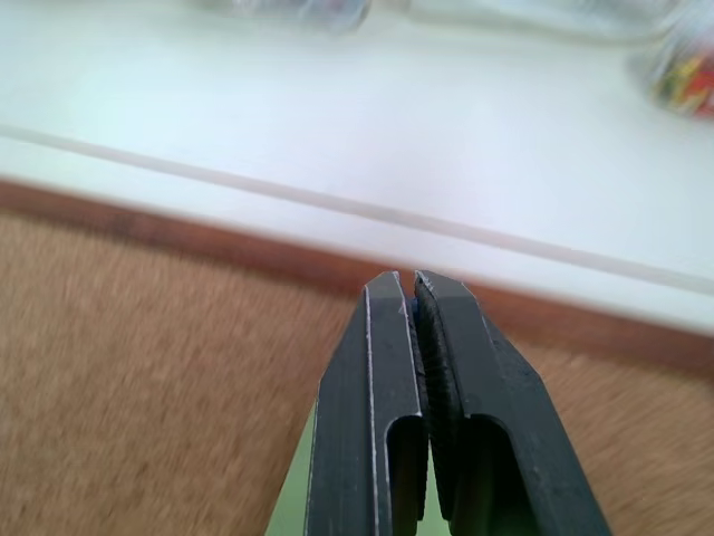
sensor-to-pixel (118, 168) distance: 21.3 cm
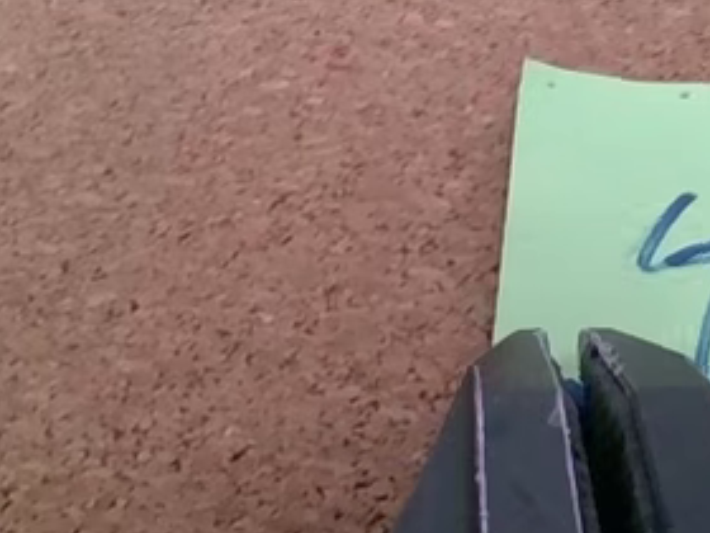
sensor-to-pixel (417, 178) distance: 14.3 cm
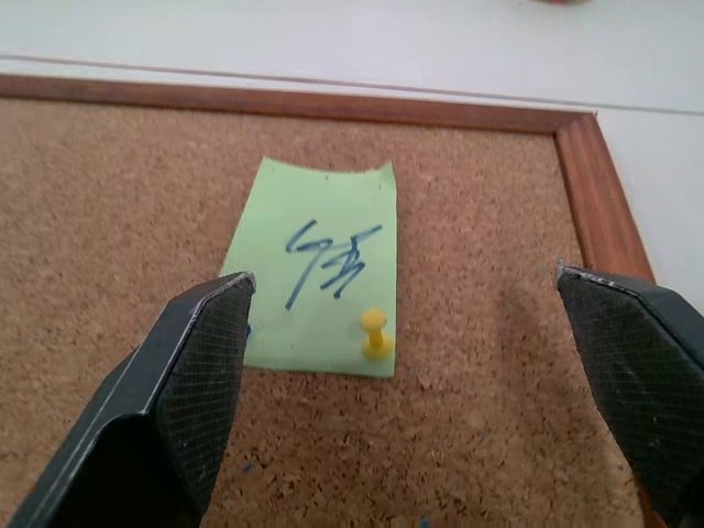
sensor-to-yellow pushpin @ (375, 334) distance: 11.1 cm
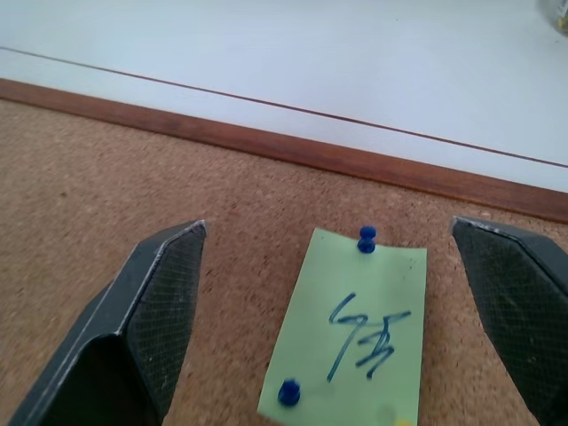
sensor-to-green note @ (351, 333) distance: 13.6 cm
